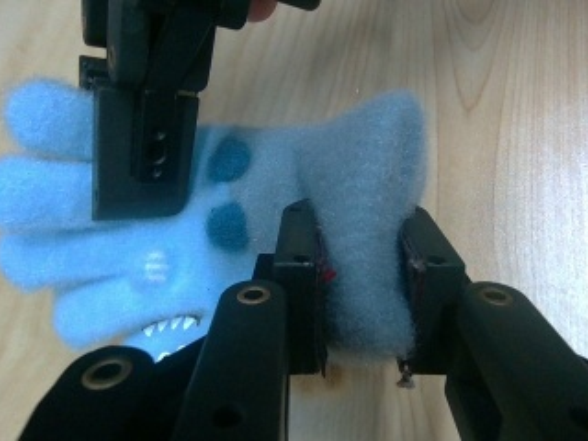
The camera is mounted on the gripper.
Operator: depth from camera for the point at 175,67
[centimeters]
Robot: The point at 175,67 sits about 9.1 cm away.
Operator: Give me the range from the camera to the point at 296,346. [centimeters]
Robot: 7.0 cm or so.
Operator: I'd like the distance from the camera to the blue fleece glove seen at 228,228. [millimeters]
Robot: Looks like 104 mm.
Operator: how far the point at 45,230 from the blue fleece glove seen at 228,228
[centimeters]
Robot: Best guess: 5.6 cm.
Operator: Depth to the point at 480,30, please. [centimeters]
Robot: It's about 17.2 cm away.
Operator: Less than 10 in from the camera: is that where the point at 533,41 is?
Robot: Yes
